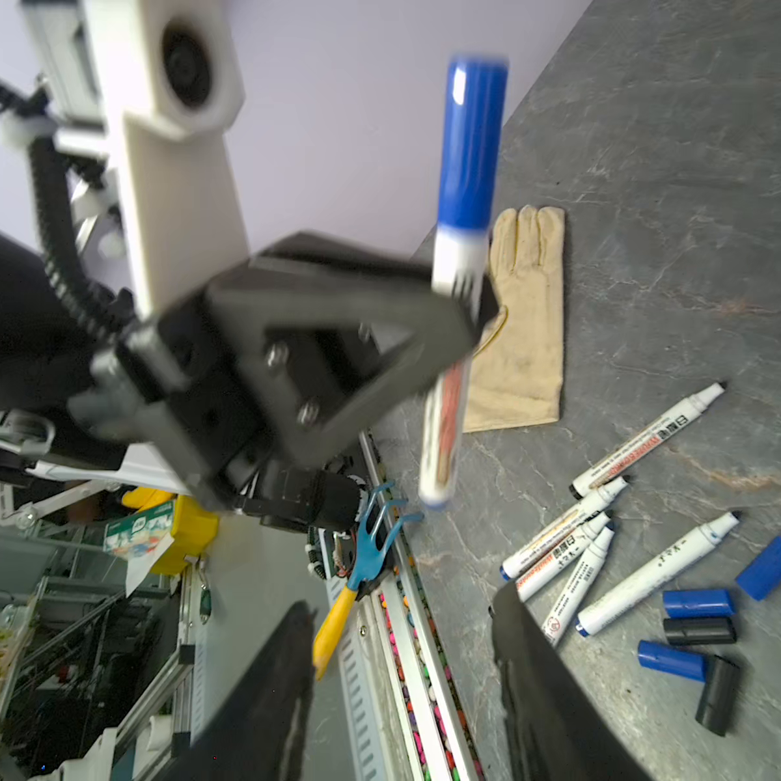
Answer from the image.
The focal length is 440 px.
Q1. Along the camera's axes (x forward, y left, z up), how many cm is the cream glove from the gripper's fingertips in x, in y, and in z? Make each value positive if it lies on that axis's positive side of the fingertips.
A1. (33.1, -10.9, 6.1)

